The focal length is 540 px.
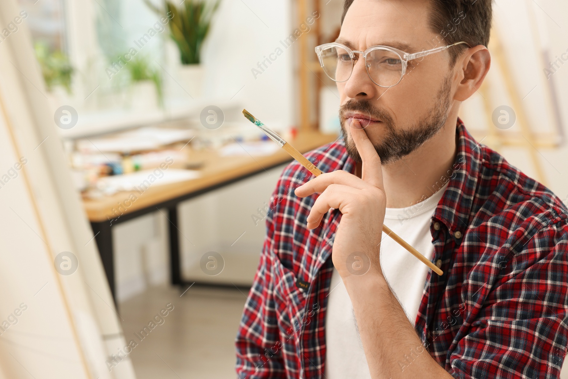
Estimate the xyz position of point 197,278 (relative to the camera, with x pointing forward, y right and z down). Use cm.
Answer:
(359, -57, 59)

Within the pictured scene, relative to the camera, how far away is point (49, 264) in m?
1.09

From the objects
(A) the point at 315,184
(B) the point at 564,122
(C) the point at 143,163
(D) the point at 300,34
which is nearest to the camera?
(A) the point at 315,184

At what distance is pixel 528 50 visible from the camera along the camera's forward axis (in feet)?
6.94

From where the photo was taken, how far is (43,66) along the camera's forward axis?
2.87 m

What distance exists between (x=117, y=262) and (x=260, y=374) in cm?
236

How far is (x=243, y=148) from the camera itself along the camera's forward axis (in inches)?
118

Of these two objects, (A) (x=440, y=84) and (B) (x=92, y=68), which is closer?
(A) (x=440, y=84)

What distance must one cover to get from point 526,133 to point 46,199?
1729 millimetres

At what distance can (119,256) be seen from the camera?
329cm

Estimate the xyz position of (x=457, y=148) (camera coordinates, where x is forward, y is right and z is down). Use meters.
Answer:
(1.08, 0.35, -0.08)

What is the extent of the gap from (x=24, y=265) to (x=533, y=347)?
36.7 inches

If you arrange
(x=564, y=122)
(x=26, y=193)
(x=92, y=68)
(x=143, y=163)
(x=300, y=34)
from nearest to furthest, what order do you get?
1. (x=26, y=193)
2. (x=564, y=122)
3. (x=143, y=163)
4. (x=92, y=68)
5. (x=300, y=34)

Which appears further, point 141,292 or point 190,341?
point 141,292

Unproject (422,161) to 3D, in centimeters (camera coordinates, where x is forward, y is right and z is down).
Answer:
(106, 27, -5)

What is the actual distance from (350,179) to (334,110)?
308cm

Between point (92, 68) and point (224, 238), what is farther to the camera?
point (224, 238)

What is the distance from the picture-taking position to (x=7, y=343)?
3.56 ft

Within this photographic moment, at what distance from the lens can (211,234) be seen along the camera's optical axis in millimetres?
4184

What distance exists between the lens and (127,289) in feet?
11.0

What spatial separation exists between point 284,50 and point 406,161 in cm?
302

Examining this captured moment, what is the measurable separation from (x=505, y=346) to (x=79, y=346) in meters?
0.82

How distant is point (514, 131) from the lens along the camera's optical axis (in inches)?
83.4
